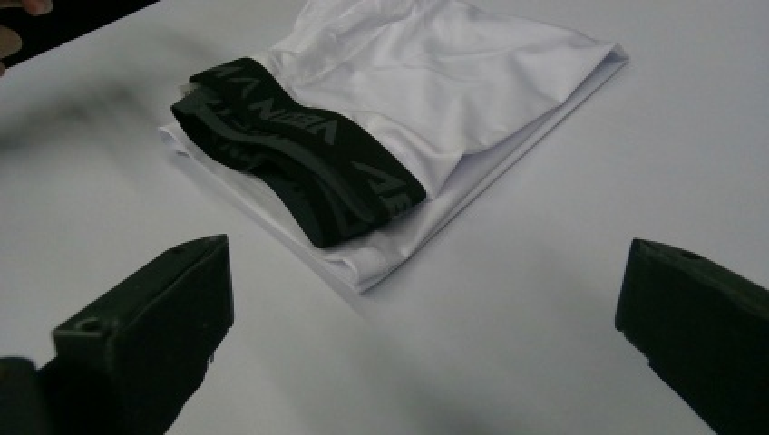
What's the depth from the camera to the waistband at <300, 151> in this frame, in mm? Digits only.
179
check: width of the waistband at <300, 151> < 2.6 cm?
No.
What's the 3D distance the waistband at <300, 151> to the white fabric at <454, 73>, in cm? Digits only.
12.8
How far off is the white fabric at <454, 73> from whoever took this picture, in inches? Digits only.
10.0
